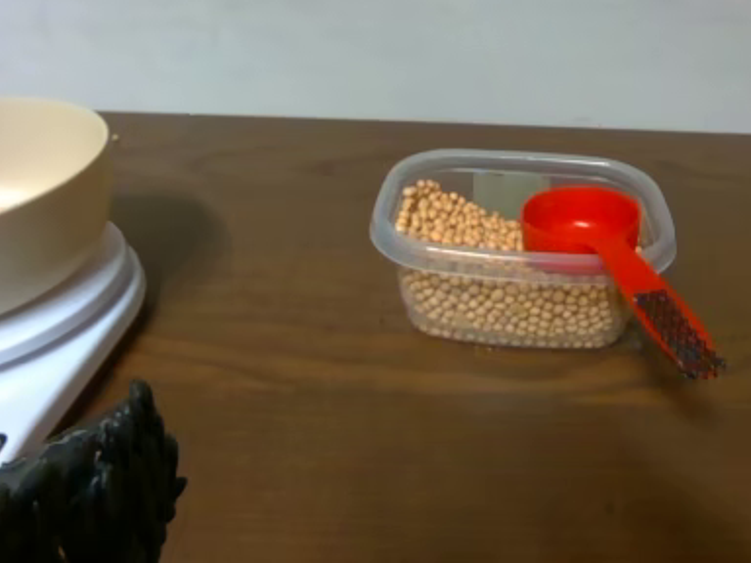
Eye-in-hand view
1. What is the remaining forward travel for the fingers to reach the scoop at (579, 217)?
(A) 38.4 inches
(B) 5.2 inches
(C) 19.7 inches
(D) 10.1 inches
D
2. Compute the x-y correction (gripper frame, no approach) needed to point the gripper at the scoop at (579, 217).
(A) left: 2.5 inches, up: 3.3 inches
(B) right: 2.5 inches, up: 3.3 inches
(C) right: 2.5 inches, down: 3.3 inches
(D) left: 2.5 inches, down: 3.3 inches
C
